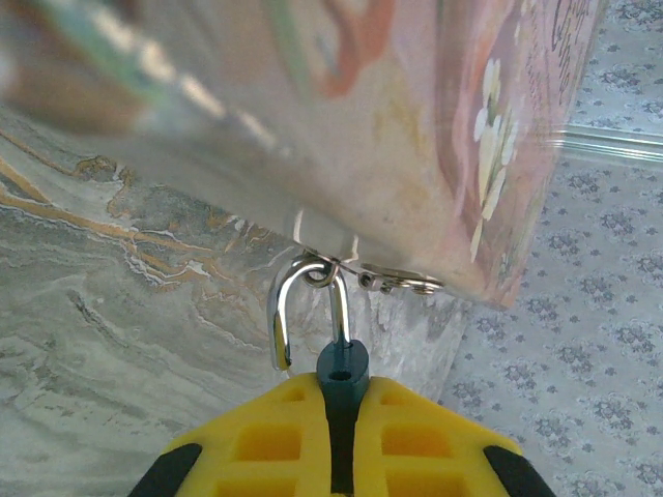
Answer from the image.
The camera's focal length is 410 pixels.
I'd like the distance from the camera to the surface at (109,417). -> 12.1 cm
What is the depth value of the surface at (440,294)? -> 43.3 cm
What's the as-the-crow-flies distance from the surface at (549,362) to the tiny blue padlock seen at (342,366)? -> 66.0 cm
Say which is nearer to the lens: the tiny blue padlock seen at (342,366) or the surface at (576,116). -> The tiny blue padlock seen at (342,366)
